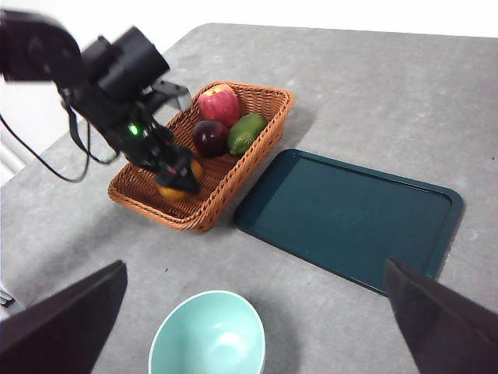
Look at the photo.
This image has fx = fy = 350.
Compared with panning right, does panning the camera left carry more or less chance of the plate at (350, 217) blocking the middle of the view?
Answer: Less.
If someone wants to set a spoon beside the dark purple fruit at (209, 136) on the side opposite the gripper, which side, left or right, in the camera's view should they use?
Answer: Left.
